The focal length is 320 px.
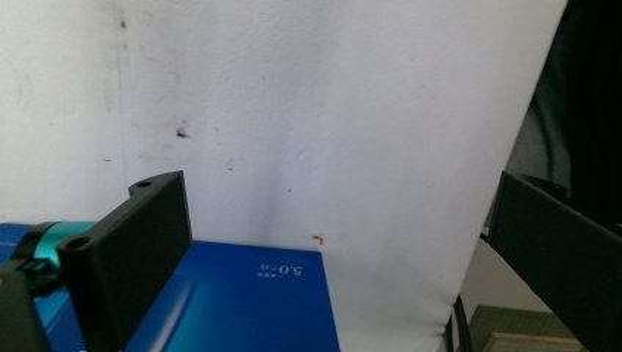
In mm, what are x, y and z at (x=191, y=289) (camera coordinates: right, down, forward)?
(-78, 74, 207)

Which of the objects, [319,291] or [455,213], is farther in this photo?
[455,213]

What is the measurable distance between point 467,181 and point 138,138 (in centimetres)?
25.9

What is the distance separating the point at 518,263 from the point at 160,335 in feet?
0.566

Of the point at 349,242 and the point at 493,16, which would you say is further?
the point at 349,242

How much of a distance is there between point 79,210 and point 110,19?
141 mm

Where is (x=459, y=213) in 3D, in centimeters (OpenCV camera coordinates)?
(12.9, 3.2, 27.5)

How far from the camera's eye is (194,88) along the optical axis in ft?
0.720

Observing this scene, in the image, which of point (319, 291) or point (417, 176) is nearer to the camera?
point (319, 291)

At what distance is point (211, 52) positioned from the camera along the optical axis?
0.212 metres

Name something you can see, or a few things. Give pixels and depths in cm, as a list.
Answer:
- sheet (330,118): 23.5 cm
- blue box (241,308): 20.0 cm

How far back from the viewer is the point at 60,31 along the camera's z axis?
0.655 ft

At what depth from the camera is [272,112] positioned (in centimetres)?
23.0

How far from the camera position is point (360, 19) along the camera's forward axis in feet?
0.702

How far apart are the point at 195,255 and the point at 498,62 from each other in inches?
10.54

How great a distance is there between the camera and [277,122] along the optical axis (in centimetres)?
23.3

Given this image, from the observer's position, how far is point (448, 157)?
256 mm

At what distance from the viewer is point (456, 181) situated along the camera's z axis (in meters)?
0.264
